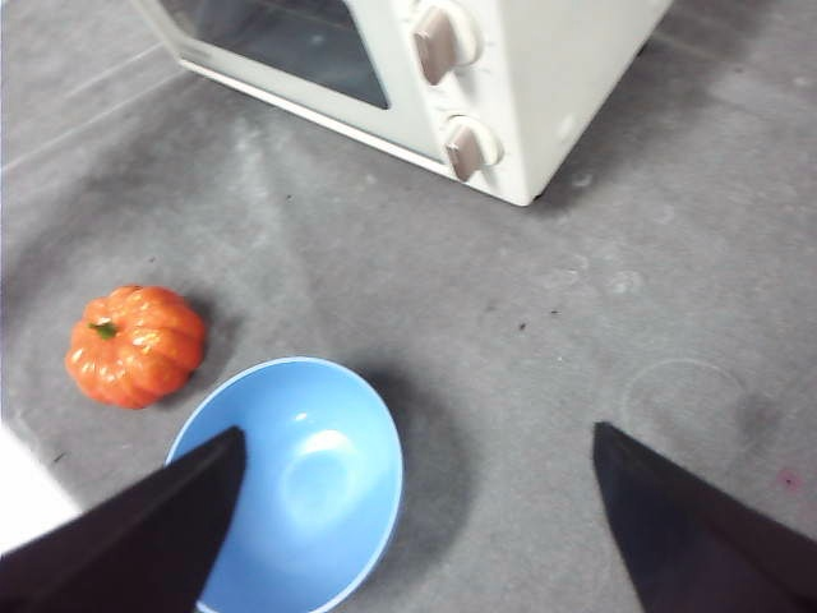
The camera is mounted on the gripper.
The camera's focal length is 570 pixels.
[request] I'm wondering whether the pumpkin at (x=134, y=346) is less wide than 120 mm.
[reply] Yes.
